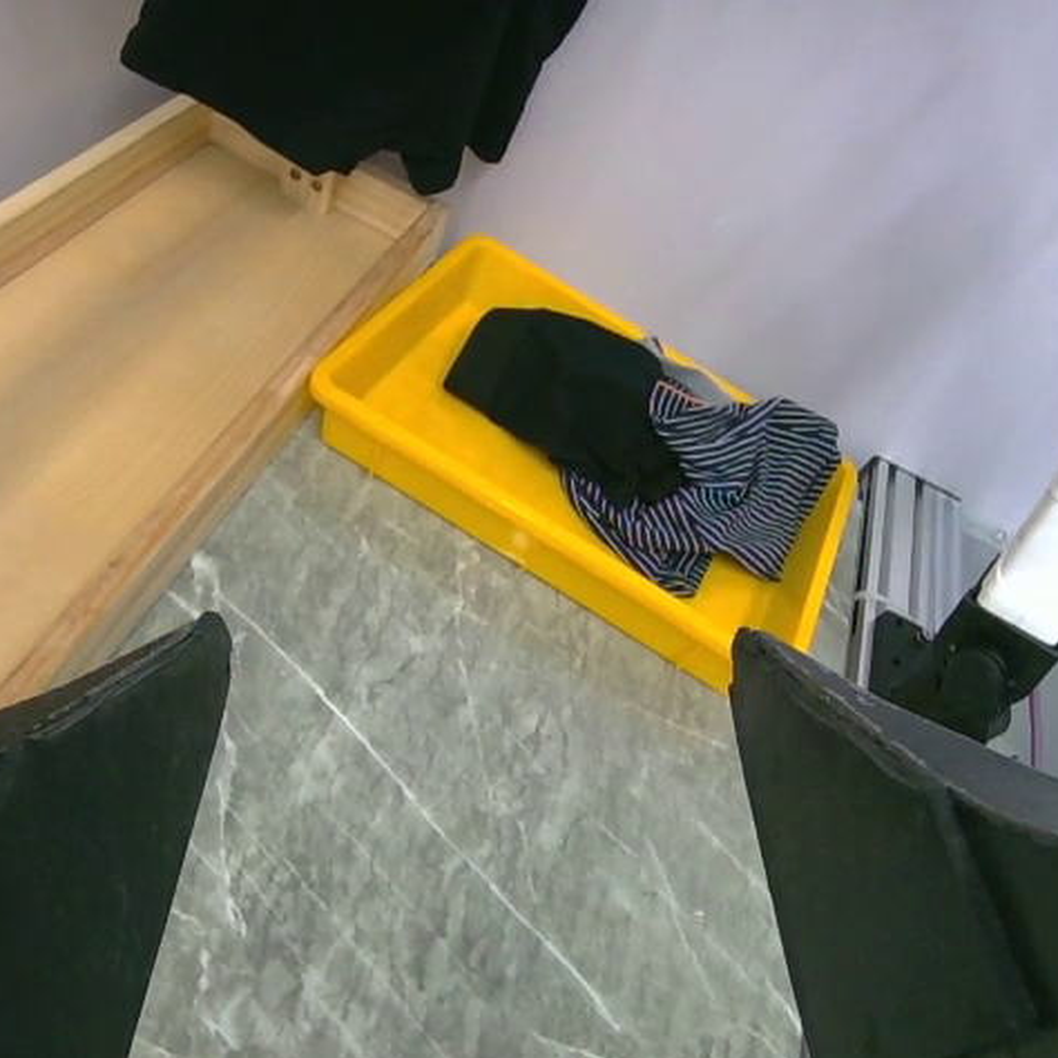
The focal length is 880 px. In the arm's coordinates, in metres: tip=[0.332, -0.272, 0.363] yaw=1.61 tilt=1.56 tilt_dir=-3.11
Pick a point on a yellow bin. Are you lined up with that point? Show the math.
Yellow bin: pixel (474, 485)
Going straight down, the gripper lands at: (281, 1020)
Gap right in the picture ≈ 0.064 m
Gap up in the picture ≈ 0.300 m
Picture right, in the arm's axes = (cos(yaw), sin(yaw)) = (cos(1.61), sin(1.61)) = (-0.039, 0.999)
Picture up, in the arm's axes = (-sin(yaw), cos(yaw)) = (-0.999, -0.039)
Move = gap right × picture right + gap up × picture up = 0.064 × (-0.039, 0.999) + 0.300 × (-0.999, -0.039) = (-0.302, 0.052) m
New position = tip + move = (0.332, -0.272) + (-0.302, 0.052) = (0.030, -0.220) m
Length of the move = √((-0.302)² + 0.052²) = 0.306 m
Lined up (within 0.02 m)? 0.306 ≥ 0.02, so no
